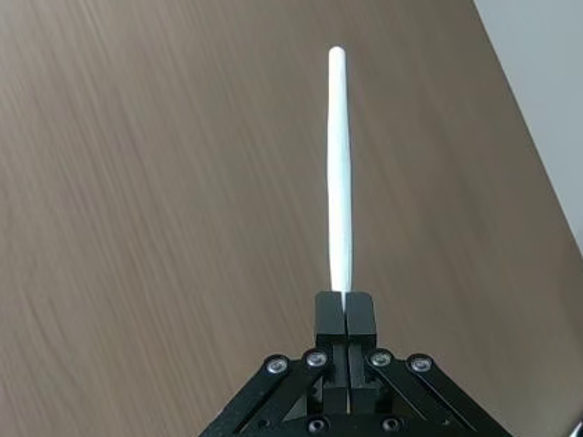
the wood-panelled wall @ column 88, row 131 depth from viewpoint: 39.4 centimetres
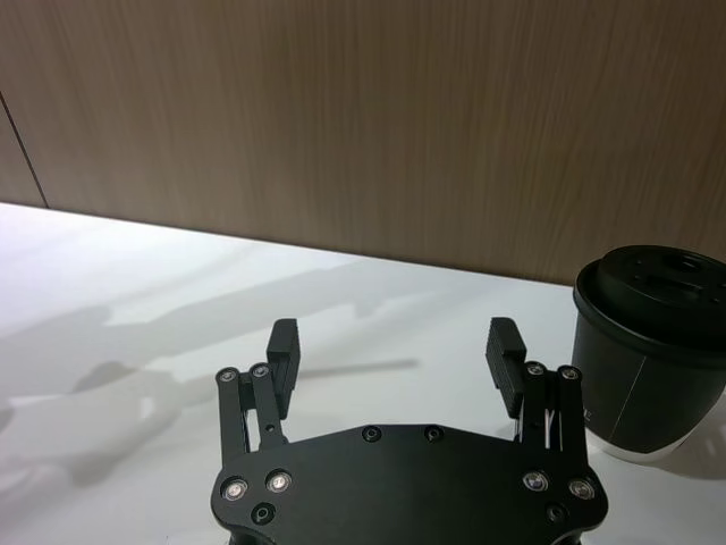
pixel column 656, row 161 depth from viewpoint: 33.7 centimetres
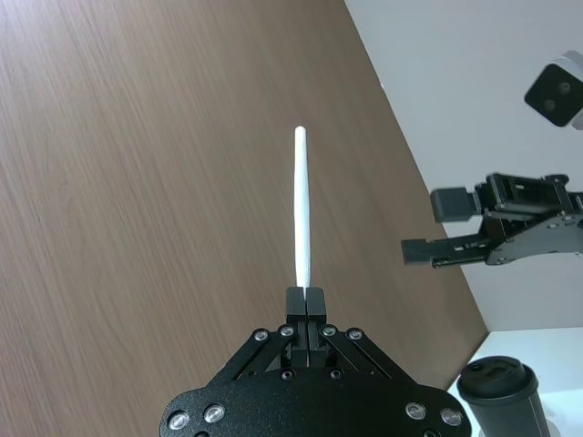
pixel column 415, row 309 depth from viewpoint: 64.1 centimetres
